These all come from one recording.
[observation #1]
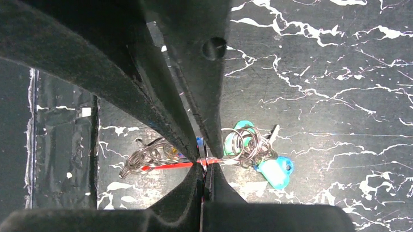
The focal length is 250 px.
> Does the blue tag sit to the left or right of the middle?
right
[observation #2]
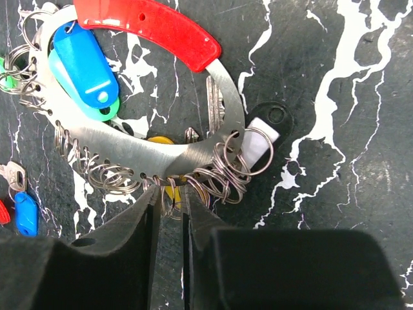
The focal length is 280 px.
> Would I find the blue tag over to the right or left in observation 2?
left
